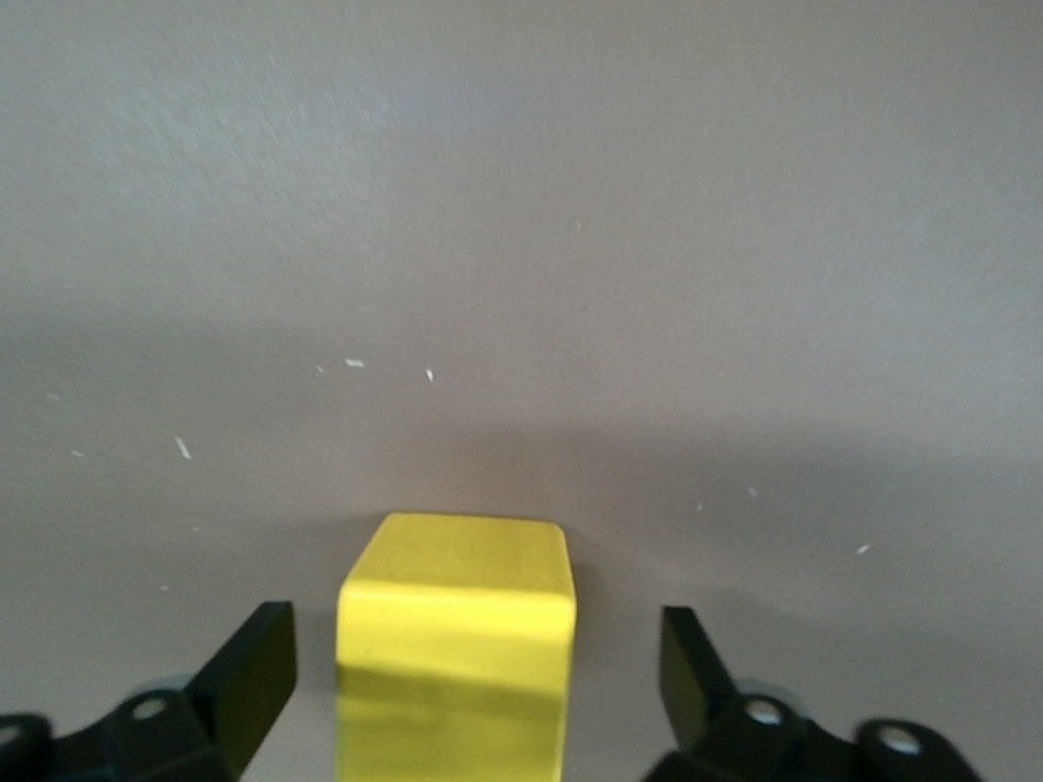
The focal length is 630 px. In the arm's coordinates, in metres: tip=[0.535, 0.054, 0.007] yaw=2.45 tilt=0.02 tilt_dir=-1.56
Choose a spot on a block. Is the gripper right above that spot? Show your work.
Block: pixel (457, 628)
Where the gripper would land: (484, 623)
Offset right in the picture: about -0.003 m
Offset up in the picture: about 0.014 m
Picture right, in the arm's axes = (cos(yaw), sin(yaw)) = (cos(2.45), sin(2.45)) = (-0.770, 0.638)
Picture up, in the arm's axes = (-sin(yaw), cos(yaw)) = (-0.638, -0.770)
Move = offset right * picture right + offset up * picture up = -0.003 * (-0.770, 0.638) + 0.014 * (-0.638, -0.770) = (-0.007, -0.013) m
Goal = tip + move = (0.535, 0.054) + (-0.007, -0.013) = (0.528, 0.041) m
Distance to move = sqrt((-0.007)^2 + (-0.013)^2) = 0.015 m
Lined up (within 0.02 m)? 0.015 < 0.02, so yes
